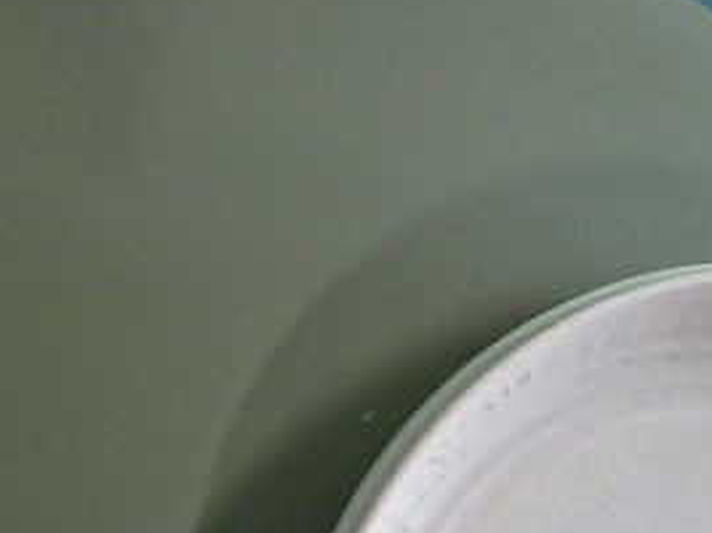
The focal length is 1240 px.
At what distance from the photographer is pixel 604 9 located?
31.6 centimetres

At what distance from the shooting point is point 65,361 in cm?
27.9

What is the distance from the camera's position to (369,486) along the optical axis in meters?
0.278

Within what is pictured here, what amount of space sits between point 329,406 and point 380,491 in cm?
3.4

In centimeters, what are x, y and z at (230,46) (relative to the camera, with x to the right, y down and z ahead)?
(-2.9, -5.1, 28.6)

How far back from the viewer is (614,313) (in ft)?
0.942

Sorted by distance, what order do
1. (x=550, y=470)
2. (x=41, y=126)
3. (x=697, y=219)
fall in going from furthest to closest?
1. (x=697, y=219)
2. (x=550, y=470)
3. (x=41, y=126)

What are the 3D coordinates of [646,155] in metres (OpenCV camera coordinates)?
(0.074, -0.028, 0.323)

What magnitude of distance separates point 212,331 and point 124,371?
2.2cm

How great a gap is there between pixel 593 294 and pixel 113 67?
0.121m

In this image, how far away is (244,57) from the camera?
11.29 inches

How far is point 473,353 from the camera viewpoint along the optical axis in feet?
1.017

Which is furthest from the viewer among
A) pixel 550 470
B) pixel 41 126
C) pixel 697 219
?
pixel 697 219

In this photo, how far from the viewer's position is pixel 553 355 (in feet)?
0.948

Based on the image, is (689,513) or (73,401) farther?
(689,513)

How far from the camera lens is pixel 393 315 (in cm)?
30.3

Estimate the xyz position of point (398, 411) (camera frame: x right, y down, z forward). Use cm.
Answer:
(1.0, 3.6, 30.5)

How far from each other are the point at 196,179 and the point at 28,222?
0.129ft

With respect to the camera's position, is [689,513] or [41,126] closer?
[41,126]

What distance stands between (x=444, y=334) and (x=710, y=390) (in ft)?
0.232

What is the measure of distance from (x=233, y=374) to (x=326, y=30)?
8.4 centimetres

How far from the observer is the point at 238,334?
291 mm

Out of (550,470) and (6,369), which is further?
(550,470)
